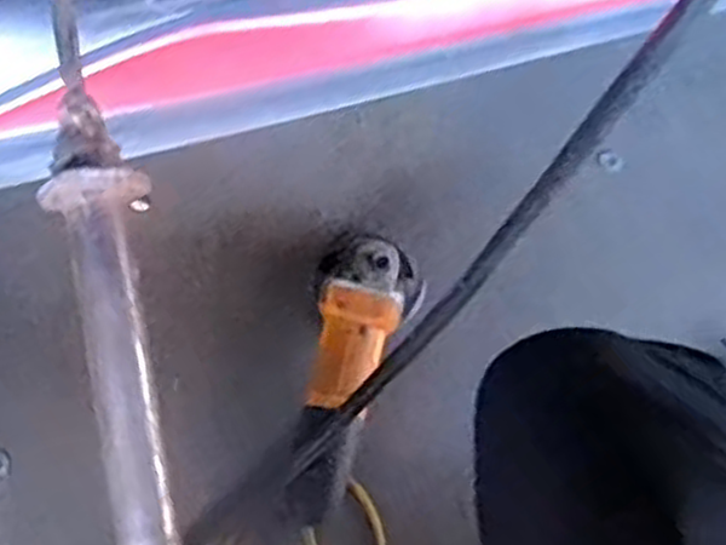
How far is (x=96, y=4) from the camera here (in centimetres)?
41.8

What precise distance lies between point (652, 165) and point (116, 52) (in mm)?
686

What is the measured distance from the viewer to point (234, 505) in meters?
0.815

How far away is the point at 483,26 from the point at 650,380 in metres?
0.235

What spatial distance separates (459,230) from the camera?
3.051 feet

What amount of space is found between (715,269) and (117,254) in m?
0.770

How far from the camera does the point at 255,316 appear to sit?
3.060ft

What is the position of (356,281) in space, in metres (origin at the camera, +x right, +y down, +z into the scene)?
(-0.007, 0.008, 0.833)

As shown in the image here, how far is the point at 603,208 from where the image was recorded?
1007mm

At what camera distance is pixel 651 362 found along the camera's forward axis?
0.595m

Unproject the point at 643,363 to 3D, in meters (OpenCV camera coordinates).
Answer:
(0.170, 0.056, 0.594)

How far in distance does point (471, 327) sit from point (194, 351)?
0.895 feet

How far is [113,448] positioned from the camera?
30.0cm

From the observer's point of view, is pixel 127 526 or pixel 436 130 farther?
pixel 436 130

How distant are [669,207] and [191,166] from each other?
498 millimetres

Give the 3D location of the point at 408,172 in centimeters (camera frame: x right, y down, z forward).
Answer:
(4.5, -10.4, 98.1)

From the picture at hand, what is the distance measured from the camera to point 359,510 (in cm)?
83.0

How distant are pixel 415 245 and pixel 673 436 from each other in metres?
0.426

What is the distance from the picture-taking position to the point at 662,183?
101.4 cm
